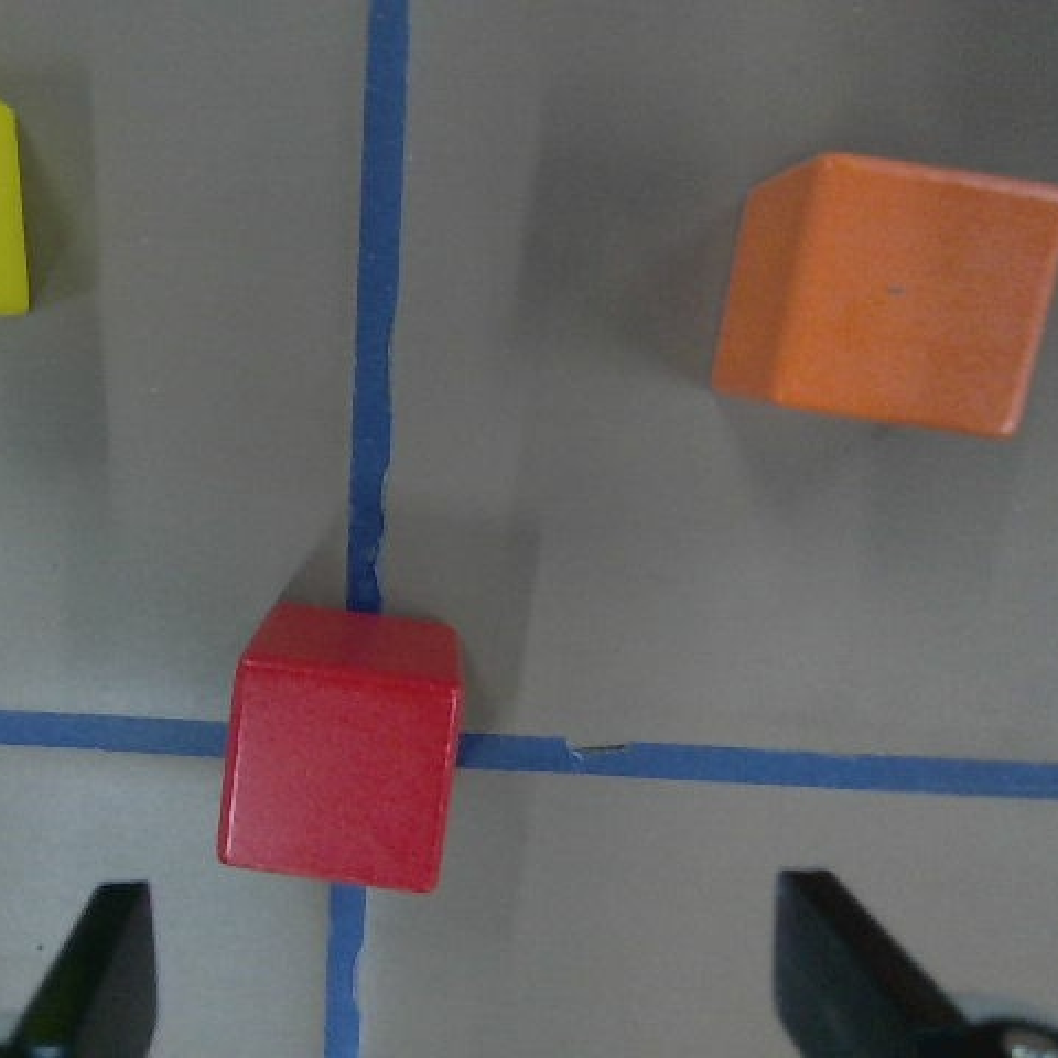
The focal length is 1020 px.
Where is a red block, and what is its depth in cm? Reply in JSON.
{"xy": [344, 717], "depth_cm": 21.7}
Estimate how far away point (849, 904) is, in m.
0.131
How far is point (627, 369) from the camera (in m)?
0.249
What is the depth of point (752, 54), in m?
0.233
